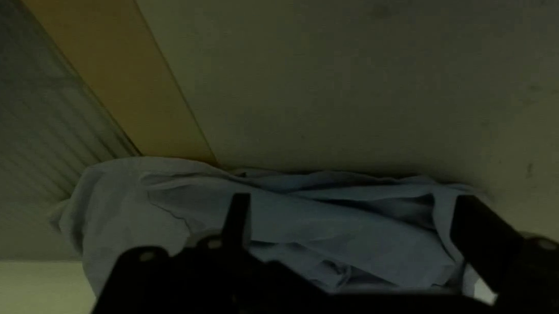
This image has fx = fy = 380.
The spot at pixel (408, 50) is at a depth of 160 mm.
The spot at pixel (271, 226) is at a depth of 251 mm.
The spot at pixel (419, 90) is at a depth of 177 mm.
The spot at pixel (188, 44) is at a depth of 167 mm.
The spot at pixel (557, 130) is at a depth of 192 mm.
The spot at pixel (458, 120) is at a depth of 191 mm.
